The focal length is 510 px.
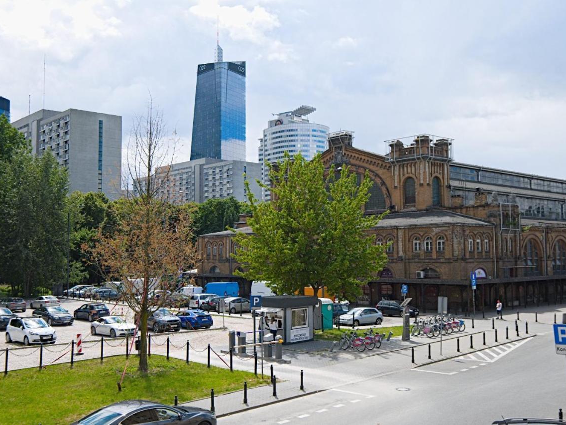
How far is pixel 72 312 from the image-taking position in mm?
48279

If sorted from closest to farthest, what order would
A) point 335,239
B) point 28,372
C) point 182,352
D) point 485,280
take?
1. point 28,372
2. point 182,352
3. point 335,239
4. point 485,280

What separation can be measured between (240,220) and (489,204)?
3726cm

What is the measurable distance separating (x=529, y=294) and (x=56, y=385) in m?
50.5

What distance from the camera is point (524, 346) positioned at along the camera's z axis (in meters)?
28.6

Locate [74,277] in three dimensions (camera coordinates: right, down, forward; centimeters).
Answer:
(-2602, 810, 6483)

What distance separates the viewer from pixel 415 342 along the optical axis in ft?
97.8

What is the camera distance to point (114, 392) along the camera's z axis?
1721 cm

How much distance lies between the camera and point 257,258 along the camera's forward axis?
3209 centimetres

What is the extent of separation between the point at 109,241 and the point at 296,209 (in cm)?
1274

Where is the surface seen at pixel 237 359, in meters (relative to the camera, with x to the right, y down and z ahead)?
(-2.15, 6.93, 24.24)

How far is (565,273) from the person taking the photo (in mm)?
59848

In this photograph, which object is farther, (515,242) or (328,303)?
(515,242)

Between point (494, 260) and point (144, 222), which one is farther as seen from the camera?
point (494, 260)

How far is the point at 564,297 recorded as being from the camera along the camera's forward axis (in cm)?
6059

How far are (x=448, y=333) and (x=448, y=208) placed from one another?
2395 centimetres

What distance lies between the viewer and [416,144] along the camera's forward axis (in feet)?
185

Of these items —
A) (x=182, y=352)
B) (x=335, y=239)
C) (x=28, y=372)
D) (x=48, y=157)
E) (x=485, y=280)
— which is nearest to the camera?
(x=28, y=372)

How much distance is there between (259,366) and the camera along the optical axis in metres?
22.8

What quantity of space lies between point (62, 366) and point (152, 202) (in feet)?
24.9

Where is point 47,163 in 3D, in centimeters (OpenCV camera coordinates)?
(-2740, -573, 6026)

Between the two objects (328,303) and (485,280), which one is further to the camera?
(485,280)

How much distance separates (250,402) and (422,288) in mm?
33620
